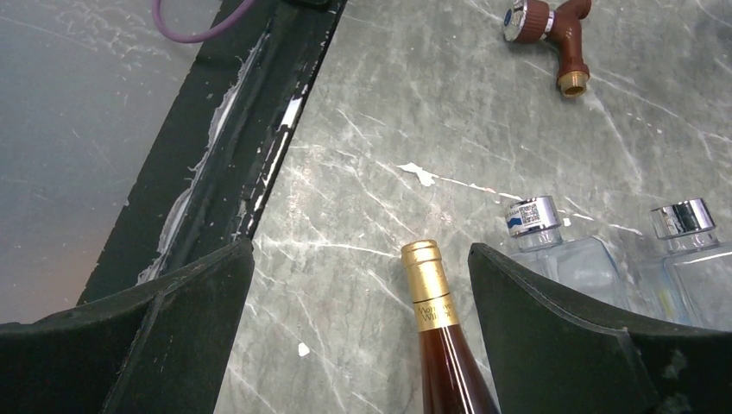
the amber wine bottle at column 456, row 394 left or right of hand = right
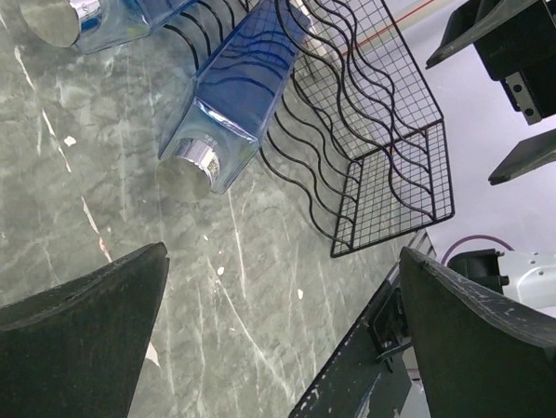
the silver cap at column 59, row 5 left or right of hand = left
